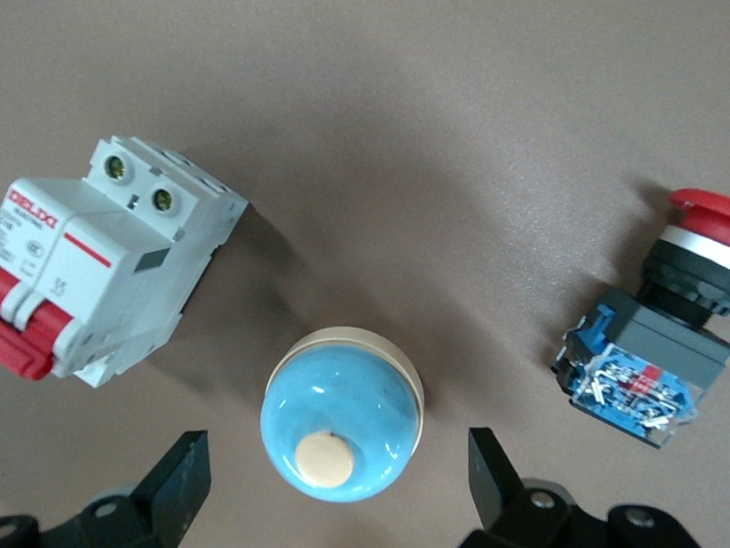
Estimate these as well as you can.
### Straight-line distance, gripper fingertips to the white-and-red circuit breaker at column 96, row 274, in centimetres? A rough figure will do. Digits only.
10

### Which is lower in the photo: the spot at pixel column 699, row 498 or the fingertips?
The spot at pixel column 699, row 498

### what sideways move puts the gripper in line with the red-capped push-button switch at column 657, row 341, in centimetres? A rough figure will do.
10 right

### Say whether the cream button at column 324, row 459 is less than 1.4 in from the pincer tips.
Yes

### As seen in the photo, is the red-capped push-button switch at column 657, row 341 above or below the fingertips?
Above

